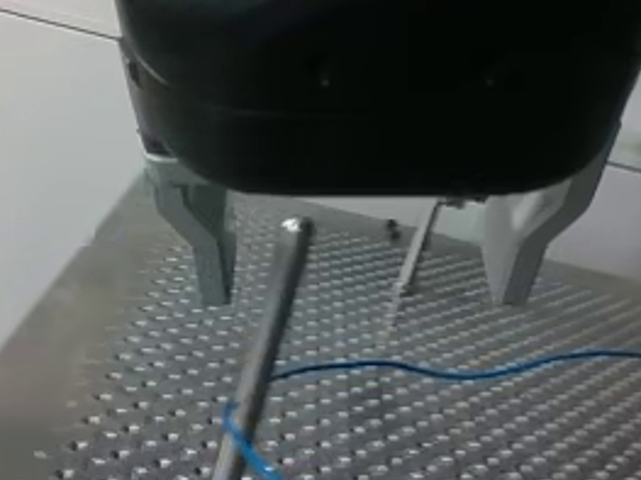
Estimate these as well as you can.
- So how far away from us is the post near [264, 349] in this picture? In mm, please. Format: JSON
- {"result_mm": 266}
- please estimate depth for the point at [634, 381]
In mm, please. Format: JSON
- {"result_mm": 568}
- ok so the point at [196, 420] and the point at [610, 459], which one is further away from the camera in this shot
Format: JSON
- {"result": "point at [610, 459]"}
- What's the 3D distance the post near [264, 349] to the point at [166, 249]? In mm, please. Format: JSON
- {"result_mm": 320}
